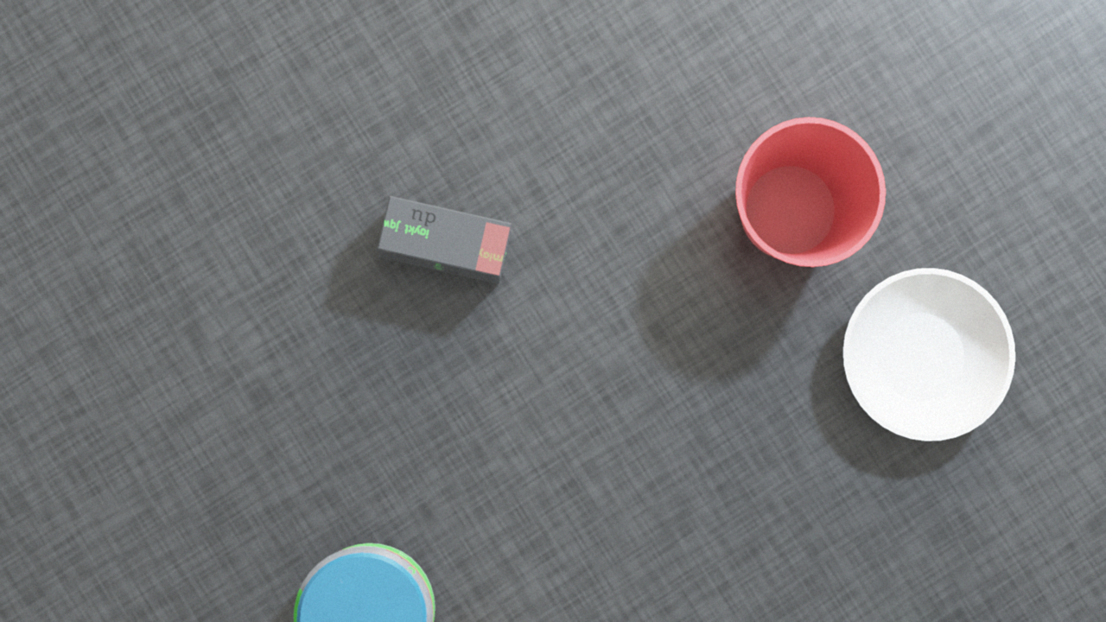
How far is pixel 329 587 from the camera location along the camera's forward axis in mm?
1262

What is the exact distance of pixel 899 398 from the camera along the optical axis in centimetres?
139.1

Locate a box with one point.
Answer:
(444, 239)

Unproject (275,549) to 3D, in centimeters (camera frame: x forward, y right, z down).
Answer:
(137.5, -16.4, 14.1)

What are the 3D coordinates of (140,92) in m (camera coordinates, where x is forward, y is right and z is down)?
(1.394, -0.247, -0.131)

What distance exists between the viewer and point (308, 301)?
1.388 meters

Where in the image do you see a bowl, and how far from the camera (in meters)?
[929, 354], 1.395 meters

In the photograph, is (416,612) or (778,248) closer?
(416,612)

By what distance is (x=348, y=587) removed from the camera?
4.142ft

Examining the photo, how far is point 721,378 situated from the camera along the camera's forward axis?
4.571 feet

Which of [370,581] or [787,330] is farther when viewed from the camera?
[787,330]

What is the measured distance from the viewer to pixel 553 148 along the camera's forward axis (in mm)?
1400

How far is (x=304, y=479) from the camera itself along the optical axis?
1.379 m

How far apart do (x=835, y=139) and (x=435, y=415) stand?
0.287 metres

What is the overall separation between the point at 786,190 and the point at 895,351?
11.6 centimetres

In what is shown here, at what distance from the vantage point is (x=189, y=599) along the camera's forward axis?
53.99 inches

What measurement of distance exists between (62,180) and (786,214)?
1.424ft

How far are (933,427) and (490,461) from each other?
26.4 centimetres
